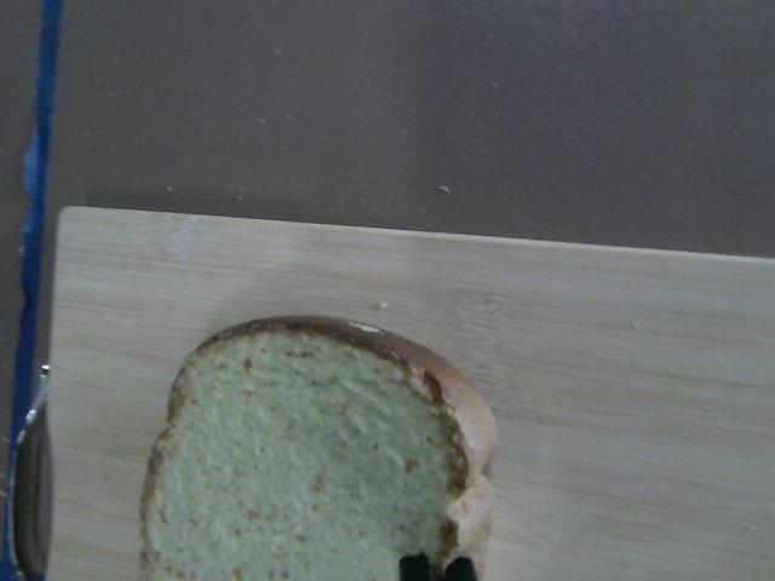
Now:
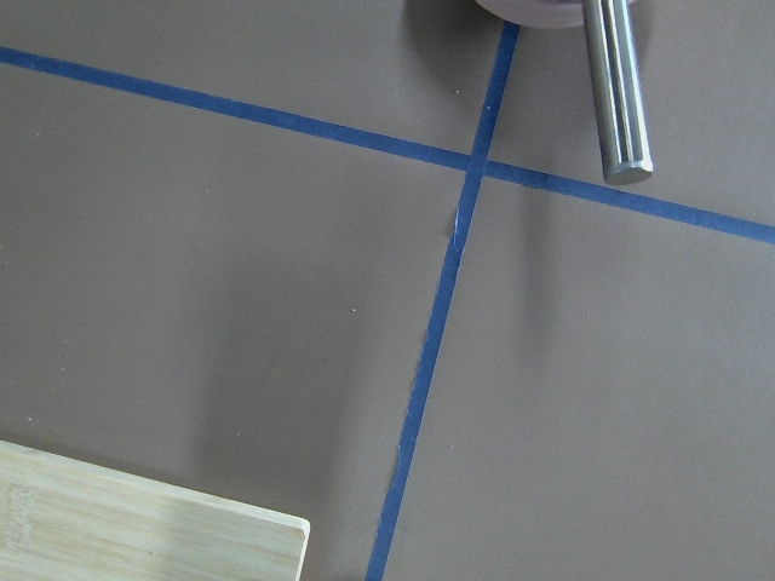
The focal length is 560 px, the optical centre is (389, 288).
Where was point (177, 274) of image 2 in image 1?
out of view
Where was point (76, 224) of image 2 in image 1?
out of view
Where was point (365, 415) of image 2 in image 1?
out of view
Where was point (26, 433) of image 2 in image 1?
[448, 214]
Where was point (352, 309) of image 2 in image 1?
out of view
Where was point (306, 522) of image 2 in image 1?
out of view
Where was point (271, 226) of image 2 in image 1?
out of view
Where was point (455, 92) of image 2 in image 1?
out of view
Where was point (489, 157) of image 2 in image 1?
out of view
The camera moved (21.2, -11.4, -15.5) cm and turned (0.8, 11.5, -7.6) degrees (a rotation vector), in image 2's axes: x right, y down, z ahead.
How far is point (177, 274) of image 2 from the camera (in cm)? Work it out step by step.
Match in image 1: out of view, so can't triangulate
Estimated depth ≈ 34.8 cm
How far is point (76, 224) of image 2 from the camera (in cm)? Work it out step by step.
Match in image 1: out of view, so can't triangulate
Estimated depth ≈ 35.1 cm
